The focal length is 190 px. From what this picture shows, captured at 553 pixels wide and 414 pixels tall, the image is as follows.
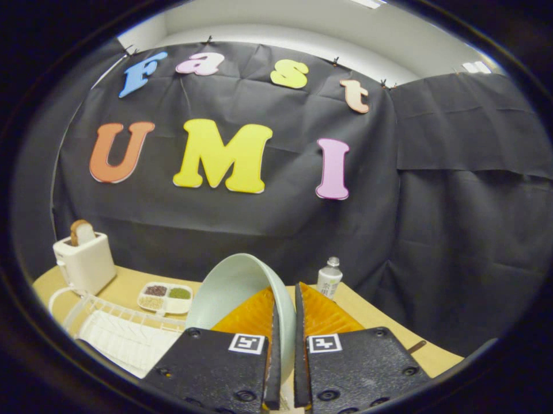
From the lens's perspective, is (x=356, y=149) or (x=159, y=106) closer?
(x=159, y=106)

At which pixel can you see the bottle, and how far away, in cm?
[329, 277], 40.7 cm

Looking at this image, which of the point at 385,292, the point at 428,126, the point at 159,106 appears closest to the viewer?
the point at 159,106

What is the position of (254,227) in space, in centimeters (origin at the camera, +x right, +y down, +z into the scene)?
(-8.1, 8.9, 68.7)

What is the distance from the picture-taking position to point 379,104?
0.812 m

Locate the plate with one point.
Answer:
(233, 287)

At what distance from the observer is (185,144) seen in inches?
23.81

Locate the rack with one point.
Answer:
(117, 328)

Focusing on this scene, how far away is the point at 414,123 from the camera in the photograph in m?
0.707

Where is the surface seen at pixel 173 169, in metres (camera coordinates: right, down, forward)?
(-0.383, -0.159, 0.600)

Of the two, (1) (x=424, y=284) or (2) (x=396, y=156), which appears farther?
(2) (x=396, y=156)

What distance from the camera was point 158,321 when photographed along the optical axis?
286mm

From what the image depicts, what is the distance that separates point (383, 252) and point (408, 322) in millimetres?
503

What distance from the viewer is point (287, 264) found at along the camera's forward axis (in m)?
0.725

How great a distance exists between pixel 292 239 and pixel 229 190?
32.6 centimetres

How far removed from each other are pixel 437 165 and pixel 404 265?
607mm

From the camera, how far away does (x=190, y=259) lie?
626 millimetres

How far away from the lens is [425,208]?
67.4cm

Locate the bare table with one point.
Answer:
[371,322]

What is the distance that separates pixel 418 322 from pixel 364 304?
19.45 inches

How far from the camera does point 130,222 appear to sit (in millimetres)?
552
